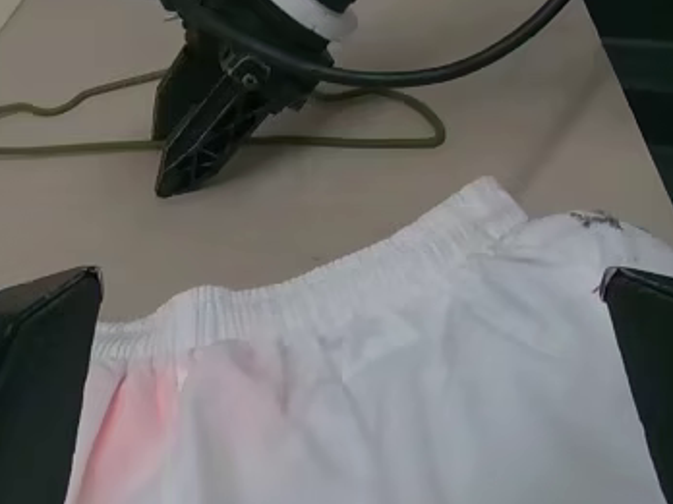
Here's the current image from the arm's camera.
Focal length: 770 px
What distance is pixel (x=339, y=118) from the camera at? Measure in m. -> 0.370
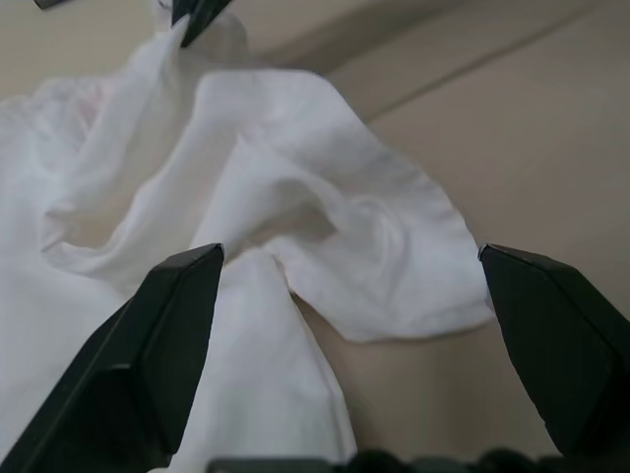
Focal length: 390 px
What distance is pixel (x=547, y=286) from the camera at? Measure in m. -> 0.075
